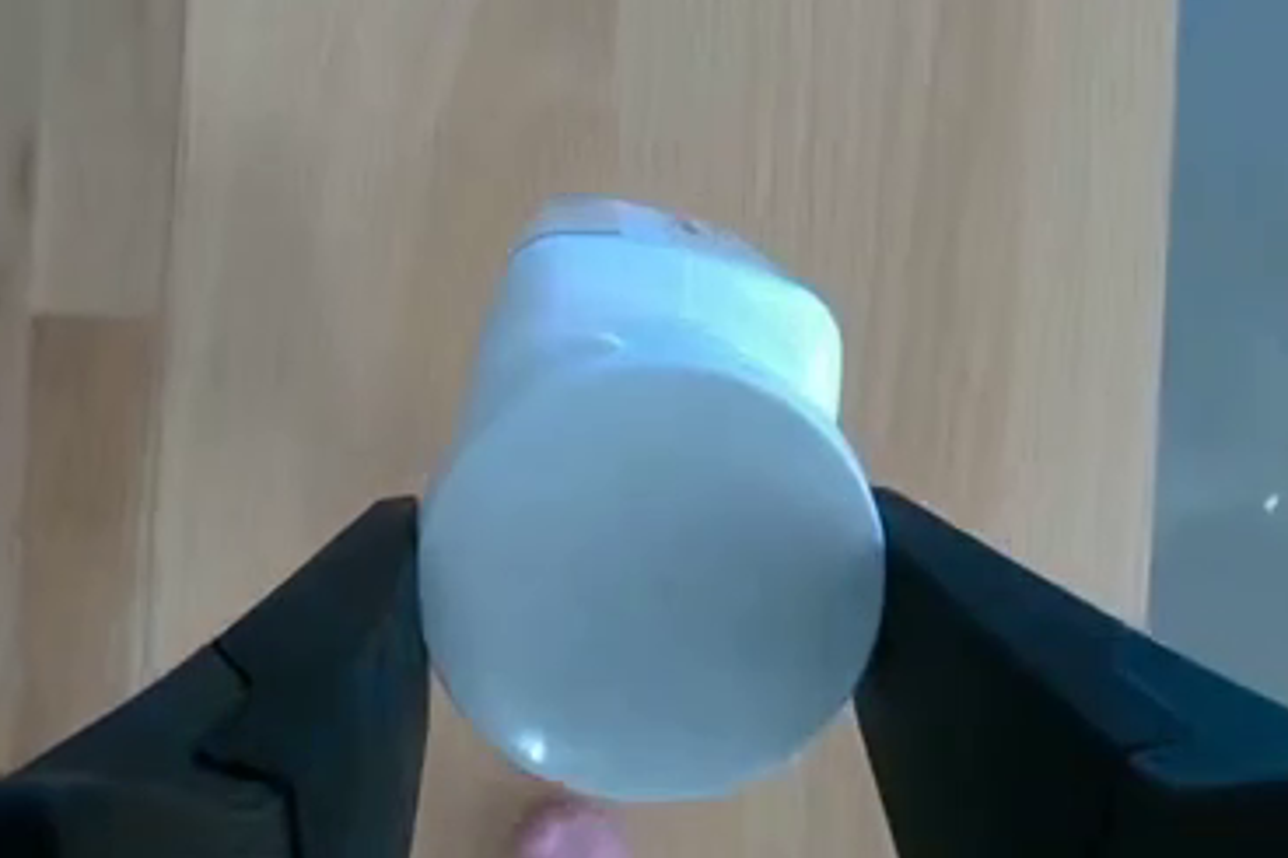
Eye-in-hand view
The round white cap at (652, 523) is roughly 3.7 centimetres across.
